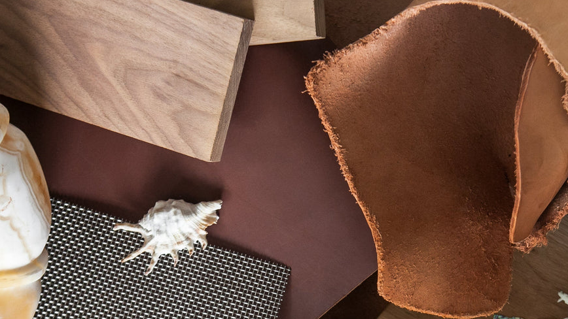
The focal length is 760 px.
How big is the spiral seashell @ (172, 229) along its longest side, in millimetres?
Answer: 89 mm.
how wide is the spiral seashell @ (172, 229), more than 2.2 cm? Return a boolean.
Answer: True
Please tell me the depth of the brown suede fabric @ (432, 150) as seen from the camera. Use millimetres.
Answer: 597 mm.
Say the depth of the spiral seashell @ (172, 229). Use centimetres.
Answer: 58.1 cm.
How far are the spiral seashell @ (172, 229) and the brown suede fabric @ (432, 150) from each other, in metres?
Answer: 0.211 m.
